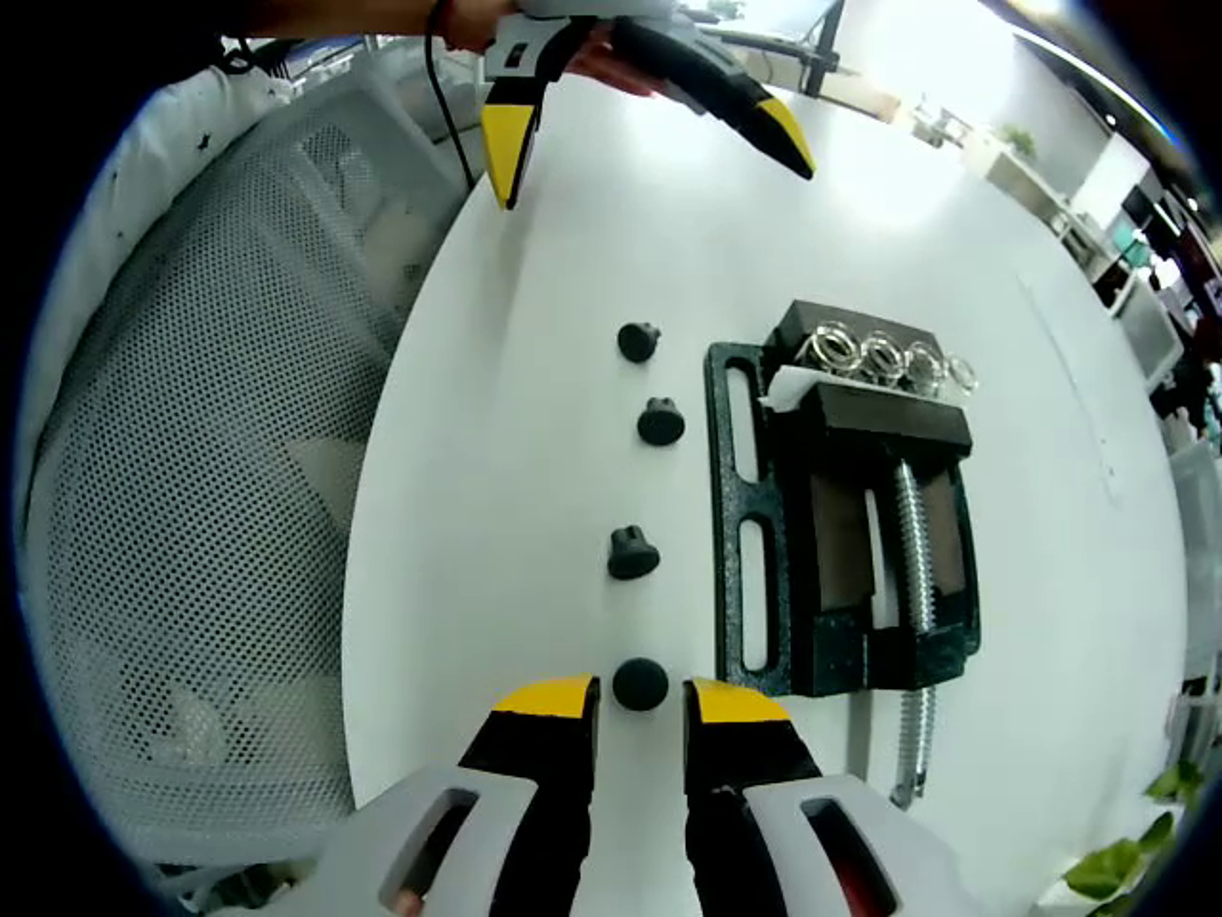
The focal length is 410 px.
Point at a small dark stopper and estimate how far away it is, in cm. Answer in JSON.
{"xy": [659, 425], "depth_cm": 15.8}
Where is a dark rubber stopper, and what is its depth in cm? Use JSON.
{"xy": [638, 686], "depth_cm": 12.4}
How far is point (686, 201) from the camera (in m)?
0.229
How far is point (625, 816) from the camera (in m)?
0.118
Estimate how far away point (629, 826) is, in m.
0.117
